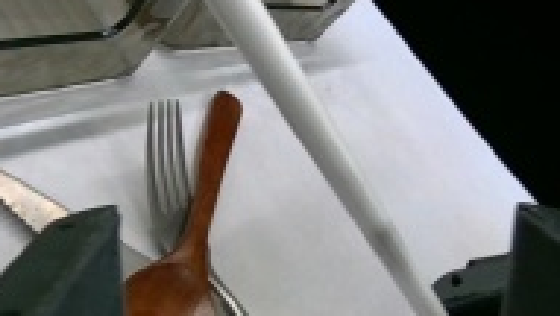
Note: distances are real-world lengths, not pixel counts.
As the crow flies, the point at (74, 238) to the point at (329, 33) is 375 millimetres.
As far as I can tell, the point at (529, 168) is 1137 millimetres from the camera.
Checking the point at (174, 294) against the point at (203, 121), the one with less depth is the point at (174, 294).
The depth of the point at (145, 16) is 239 millimetres.
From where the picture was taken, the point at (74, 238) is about 85 millimetres away.
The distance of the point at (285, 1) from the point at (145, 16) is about 117 millimetres.
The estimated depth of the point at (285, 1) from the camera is 339 millimetres.
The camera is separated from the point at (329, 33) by 442 millimetres.
